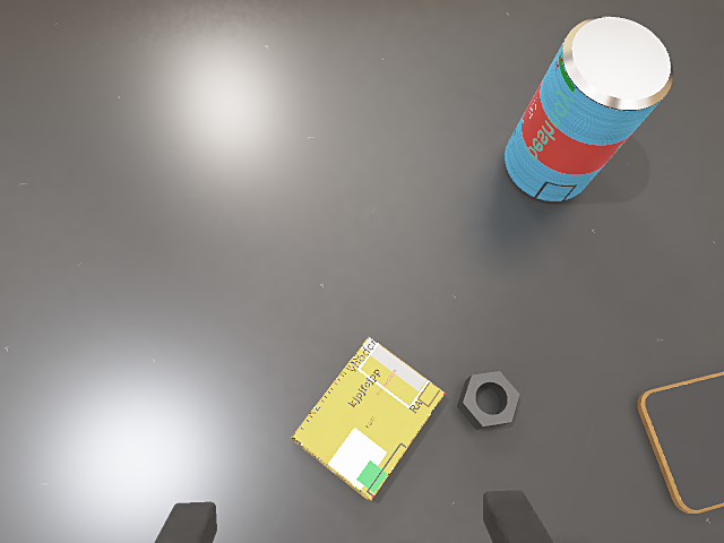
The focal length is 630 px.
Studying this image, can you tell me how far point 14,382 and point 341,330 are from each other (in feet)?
0.672

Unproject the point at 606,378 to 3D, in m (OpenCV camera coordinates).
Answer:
(0.164, 0.071, 0.418)

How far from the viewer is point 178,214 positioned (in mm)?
434

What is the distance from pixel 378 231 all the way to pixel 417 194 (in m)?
0.042

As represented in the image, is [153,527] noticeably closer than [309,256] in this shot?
Yes

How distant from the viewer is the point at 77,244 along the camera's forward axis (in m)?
0.421

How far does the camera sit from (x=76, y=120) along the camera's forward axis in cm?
45.3

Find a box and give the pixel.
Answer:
(368, 417)

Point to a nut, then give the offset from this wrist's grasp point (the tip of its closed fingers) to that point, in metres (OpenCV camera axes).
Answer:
(502, 393), offset (0.092, 0.025, 0.260)

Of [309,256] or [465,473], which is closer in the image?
[465,473]

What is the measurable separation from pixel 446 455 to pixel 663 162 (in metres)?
0.283

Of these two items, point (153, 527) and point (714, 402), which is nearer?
point (153, 527)

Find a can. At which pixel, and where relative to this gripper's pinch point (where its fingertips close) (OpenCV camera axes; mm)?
[587,106], offset (132, -147, 221)

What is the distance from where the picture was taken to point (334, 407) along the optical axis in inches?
14.78

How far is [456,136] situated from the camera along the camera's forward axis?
0.475 m

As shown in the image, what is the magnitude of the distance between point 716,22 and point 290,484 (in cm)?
51.4

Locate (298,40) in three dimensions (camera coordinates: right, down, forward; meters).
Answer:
(-0.051, -0.183, 0.495)

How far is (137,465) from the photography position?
375mm

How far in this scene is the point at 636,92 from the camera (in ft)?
1.152

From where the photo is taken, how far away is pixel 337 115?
473mm
